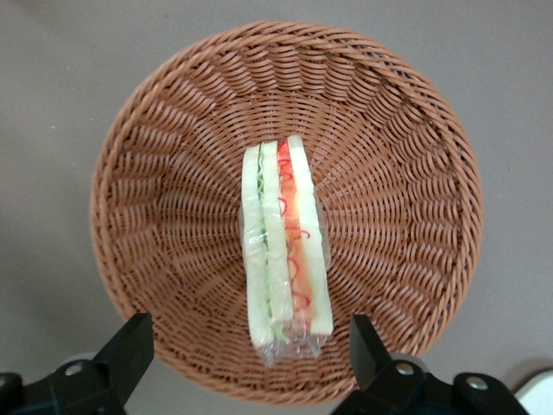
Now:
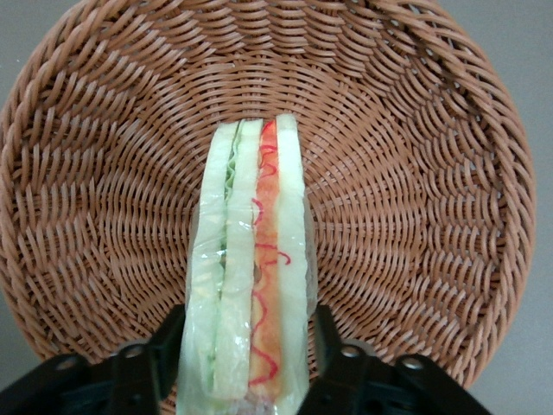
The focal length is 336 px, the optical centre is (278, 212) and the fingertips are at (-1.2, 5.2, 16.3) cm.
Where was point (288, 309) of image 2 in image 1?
[313, 265]
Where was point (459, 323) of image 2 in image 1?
[440, 273]
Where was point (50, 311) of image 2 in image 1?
[138, 299]
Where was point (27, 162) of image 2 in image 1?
[115, 191]
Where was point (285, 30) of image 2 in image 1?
[286, 75]
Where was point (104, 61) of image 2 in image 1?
[162, 114]
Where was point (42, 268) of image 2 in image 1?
[129, 267]
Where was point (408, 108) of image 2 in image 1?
[382, 119]
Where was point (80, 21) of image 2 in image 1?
[147, 91]
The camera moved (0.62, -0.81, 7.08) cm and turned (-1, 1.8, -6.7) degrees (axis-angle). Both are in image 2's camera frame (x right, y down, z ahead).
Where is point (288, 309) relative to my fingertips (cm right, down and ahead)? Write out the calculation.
In image 1: (313, 265)
Lens distortion: small
With the camera's turn undone = (313, 265) rotated by (1, -1.8, 6.7) degrees = (296, 262)
Shift in y = 262 - 309 = -47 px
Pixels from centre = 262 - 212 = 50 px
Depth = (focal length * move down - pixels from centre * move ahead) / shift = (336 * (-0.81) - 50 * 7.08) / (-47) = (-272.16 - 354) / (-47) = -626.16 / (-47) = 13.3 cm
Right of the camera = (x - centre x) * depth / focal length = (288 - 278) * 13.3 / 336 = 0.4 cm
Down from the camera = (y - centre y) * depth / focal length = (309 - 212) * 13.3 / 336 = 3.8 cm
Offset = (right, down, depth) - fingertips = (0.4, 3.8, 13.3) - (-1.2, 5.2, 16.3) = (1.6, -1.4, -3.0) cm
Between the fingers? no
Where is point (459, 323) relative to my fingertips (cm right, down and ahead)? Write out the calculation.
In image 1: (440, 273)
Lens distortion: small
With the camera's turn undone = (440, 273) rotated by (1, -1.8, 6.7) degrees = (419, 284)
Shift in x = 419 - 459 = -40 px
Pixels from centre = 419 - 278 = 141 px
Depth = (focal length * move right - pixels from centre * move ahead) / shift = (336 * 0.62 - 141 * 7.08) / (-40) = (208.32 - 998.28) / (-40) = -789.96 / (-40) = 19.7 cm
Right of the camera = (x - centre x) * depth / focal length = (459 - 278) * 19.7 / 336 = 10.6 cm
Down from the camera = (y - centre y) * depth / focal length = (323 - 212) * 19.7 / 336 = 6.5 cm
Offset = (right, down, depth) - fingertips = (10.6, 6.5, 19.7) - (-1.2, 5.2, 16.3) = (11.8, 1.3, 3.4) cm
Between the fingers? no
